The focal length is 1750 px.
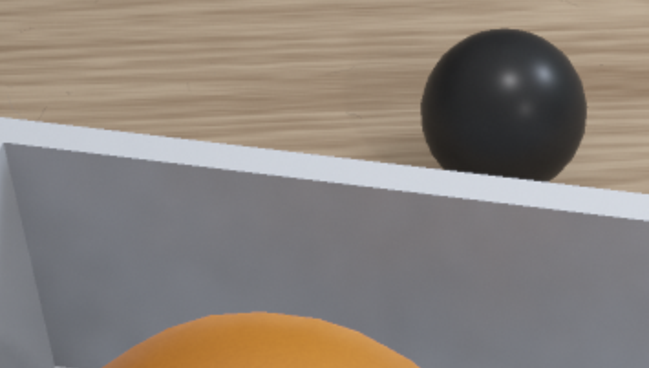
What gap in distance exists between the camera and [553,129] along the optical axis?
43.4 centimetres

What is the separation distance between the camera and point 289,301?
0.39m

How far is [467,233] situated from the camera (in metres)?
0.36

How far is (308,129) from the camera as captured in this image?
48.2 centimetres

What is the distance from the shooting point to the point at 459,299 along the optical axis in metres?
0.37
